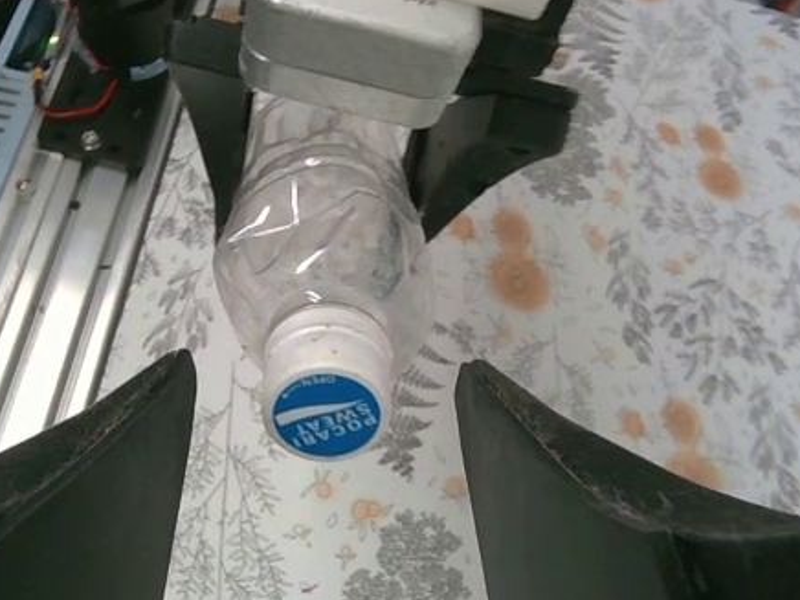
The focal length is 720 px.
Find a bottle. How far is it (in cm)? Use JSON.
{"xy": [322, 261], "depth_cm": 18.4}
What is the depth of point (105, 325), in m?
0.433
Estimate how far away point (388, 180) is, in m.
0.214
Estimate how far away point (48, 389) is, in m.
0.410
